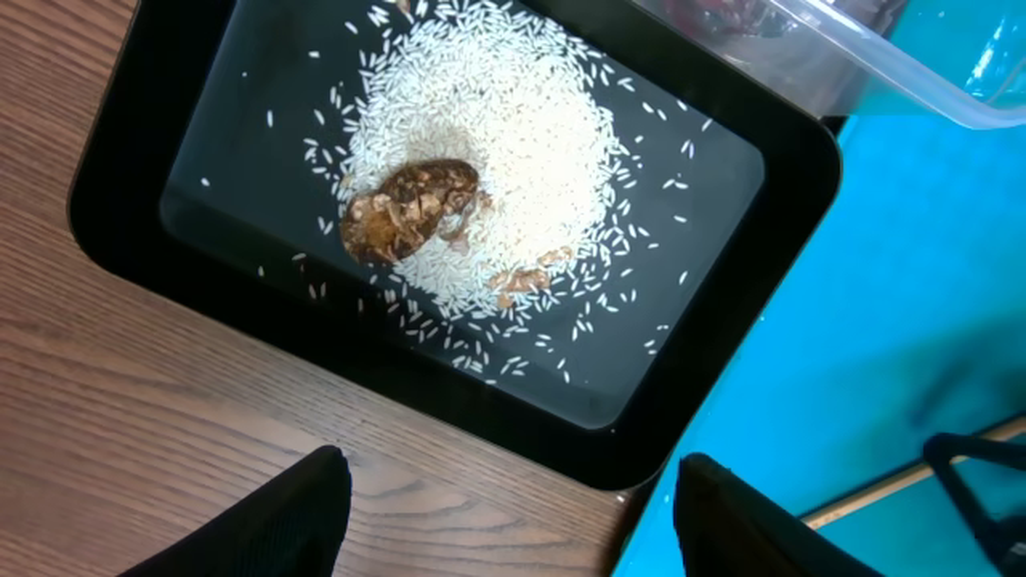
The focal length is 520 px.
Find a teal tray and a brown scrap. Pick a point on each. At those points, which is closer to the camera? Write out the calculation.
Teal tray: at (898, 289), depth: about 27.0 cm
Brown scrap: at (407, 209), depth: about 22.1 cm
Compare the depths: 22.1 < 27.0
Answer: brown scrap
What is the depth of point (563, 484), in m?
0.288
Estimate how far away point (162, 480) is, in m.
0.273
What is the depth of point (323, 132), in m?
0.232
